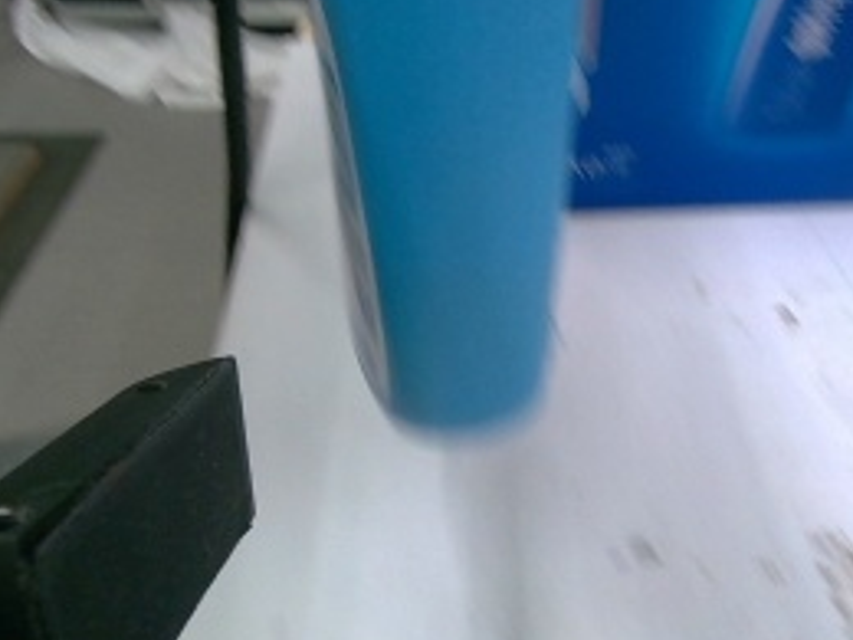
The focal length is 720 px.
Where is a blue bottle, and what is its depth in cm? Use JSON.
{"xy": [444, 21], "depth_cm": 10.3}
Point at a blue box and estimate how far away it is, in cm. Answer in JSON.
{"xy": [798, 70], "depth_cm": 33.1}
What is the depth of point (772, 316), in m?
0.333
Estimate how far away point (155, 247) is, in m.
1.288
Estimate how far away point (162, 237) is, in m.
1.307
